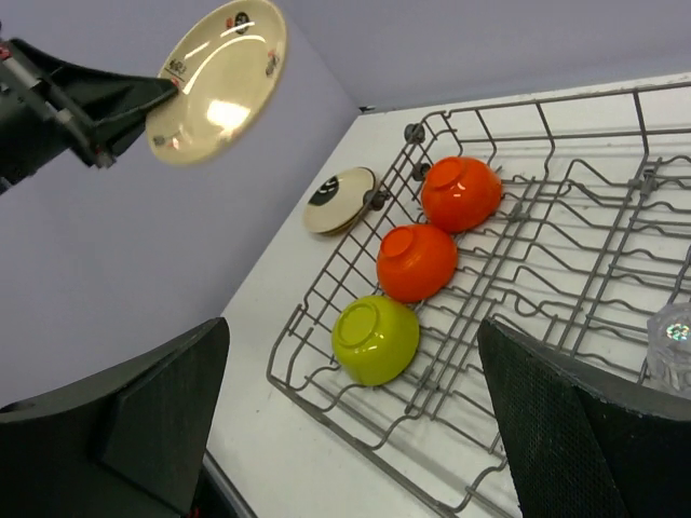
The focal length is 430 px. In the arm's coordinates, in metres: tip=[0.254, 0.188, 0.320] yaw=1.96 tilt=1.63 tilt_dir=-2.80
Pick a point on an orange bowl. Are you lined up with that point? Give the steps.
Orange bowl: at (418, 254)
Going straight down, the gripper lands at: (578, 509)
Gap right in the picture ≈ -0.075 m
Gap up in the picture ≈ 0.276 m
Picture right, in the arm's axes = (cos(yaw), sin(yaw)) = (cos(1.96), sin(1.96)) = (-0.379, 0.925)
Picture up, in the arm's axes = (-sin(yaw), cos(yaw)) = (-0.925, -0.379)
Move = gap right × picture right + gap up × picture up = -0.075 × (-0.379, 0.925) + 0.276 × (-0.925, -0.379) = (-0.227, -0.174) m
Goal = tip + move = (0.254, 0.188) + (-0.227, -0.174) = (0.027, 0.014) m
Distance to move = √((-0.227)² + (-0.174)²) = 0.286 m
Lined up (within 0.02 m)? 0.286 ≥ 0.02, so no
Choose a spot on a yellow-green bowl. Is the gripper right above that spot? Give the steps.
Yellow-green bowl: at (375, 337)
Going straight down, the gripper lands at: (578, 509)
Gap right in the picture ≈ -0.142 m
Gap up in the picture ≈ 0.184 m
Picture right, in the arm's axes = (cos(yaw), sin(yaw)) = (cos(1.96), sin(1.96)) = (-0.379, 0.925)
Picture up, in the arm's axes = (-sin(yaw), cos(yaw)) = (-0.925, -0.379)
Move = gap right × picture right + gap up × picture up = -0.142 × (-0.379, 0.925) + 0.184 × (-0.925, -0.379) = (-0.116, -0.201) m
Goal = tip + move = (0.254, 0.188) + (-0.116, -0.201) = (0.138, -0.013) m
Distance to move = √((-0.116)² + (-0.201)²) = 0.232 m
Lined up (within 0.02 m)? 0.232 ≥ 0.02, so no
